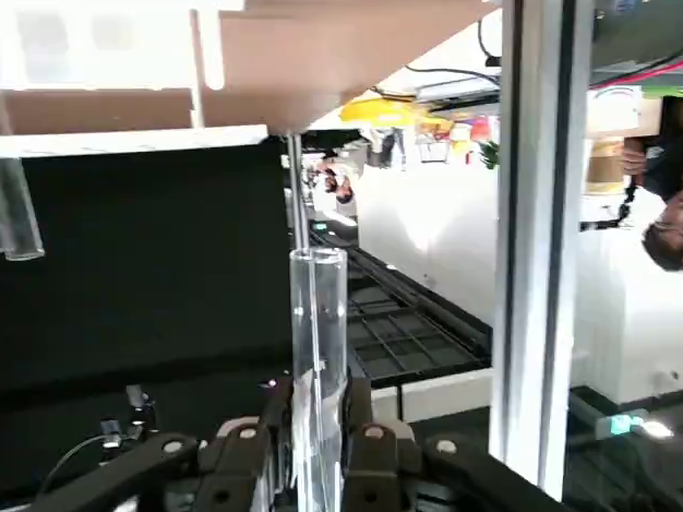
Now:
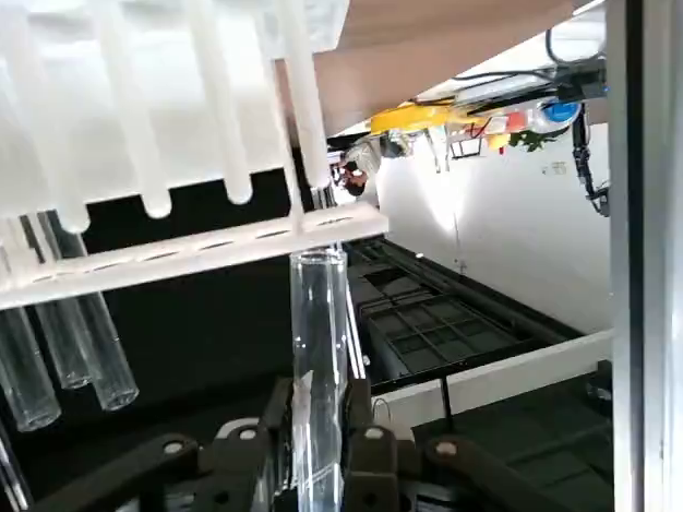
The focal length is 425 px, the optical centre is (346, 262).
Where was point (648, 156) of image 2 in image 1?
[526, 117]
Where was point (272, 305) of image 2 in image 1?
[233, 287]
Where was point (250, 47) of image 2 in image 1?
out of view
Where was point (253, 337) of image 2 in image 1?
[211, 317]
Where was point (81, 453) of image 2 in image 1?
[19, 418]
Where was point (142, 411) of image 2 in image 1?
[89, 380]
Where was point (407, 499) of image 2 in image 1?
on the gripper
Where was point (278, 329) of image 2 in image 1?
[237, 311]
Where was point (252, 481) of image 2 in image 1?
on the gripper
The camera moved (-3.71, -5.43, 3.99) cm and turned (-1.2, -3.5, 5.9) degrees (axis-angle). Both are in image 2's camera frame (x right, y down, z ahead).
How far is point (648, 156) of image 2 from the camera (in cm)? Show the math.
Match in image 1: (526, 117)
Lens distortion: small
Without the rotation = (526, 117) rotated by (1.2, 3.5, -5.9) degrees = (542, 83)
Parallax in x = 542 - 648 = -106 px
Pixels from centre = 542 - 346 = 196 px
Depth = (focal length * move right - pixels from centre * move ahead) / parallax = (425 * (-3.71) - 196 * 3.99) / (-106) = (-1576.75 - 782.04) / (-106) = -2358.79 / (-106) = 22.3 cm
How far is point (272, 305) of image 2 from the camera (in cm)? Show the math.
Match in image 1: (233, 287)
Lens distortion: small
Without the rotation = (233, 287) rotated by (1.2, 3.5, -5.9) degrees = (263, 288)
Parallax in y = 288 - 305 = -17 px
Pixels from centre = 288 - 262 = 26 px
Depth = (focal length * move down - pixels from centre * move ahead) / parallax = (425 * (-5.43) - 26 * 3.99) / (-17) = (-2307.75 - 103.74) / (-17) = -2411.49 / (-17) = 141.9 cm
